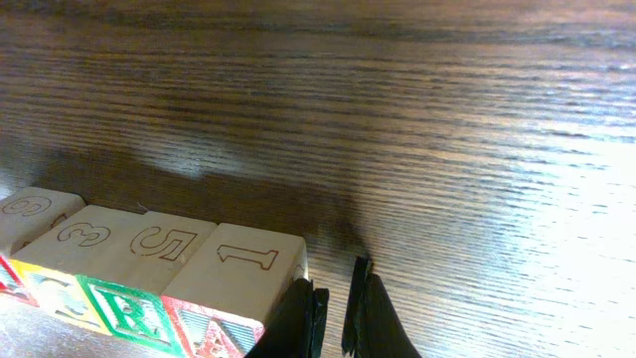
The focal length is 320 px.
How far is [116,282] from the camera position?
89mm

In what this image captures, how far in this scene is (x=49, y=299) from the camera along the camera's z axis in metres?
0.108

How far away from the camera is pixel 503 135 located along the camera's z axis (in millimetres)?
68

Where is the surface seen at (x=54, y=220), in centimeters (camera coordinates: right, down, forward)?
(-9.4, 1.5, 11.5)

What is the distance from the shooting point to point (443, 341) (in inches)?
4.15

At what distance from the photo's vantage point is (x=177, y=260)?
0.314 feet

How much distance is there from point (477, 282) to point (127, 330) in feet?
0.356

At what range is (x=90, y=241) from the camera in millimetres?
105

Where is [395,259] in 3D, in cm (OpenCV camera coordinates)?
(2.3, 2.4, 9.4)

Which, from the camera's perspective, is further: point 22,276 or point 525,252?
point 22,276

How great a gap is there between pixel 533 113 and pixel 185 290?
3.60 inches

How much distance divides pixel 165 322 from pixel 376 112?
0.269ft

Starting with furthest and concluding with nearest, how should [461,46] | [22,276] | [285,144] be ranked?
[22,276]
[285,144]
[461,46]

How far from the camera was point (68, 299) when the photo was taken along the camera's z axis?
104 millimetres

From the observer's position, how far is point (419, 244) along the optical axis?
0.088 m

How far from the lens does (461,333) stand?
3.98 inches

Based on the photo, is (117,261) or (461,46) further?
(117,261)

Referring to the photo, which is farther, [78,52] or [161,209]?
[161,209]

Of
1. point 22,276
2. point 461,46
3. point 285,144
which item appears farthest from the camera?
point 22,276

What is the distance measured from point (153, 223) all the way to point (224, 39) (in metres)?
0.069

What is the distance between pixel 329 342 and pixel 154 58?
0.376ft

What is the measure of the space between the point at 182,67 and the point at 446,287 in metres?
0.095

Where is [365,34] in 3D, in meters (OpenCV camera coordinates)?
(0.010, -0.029, 0.066)
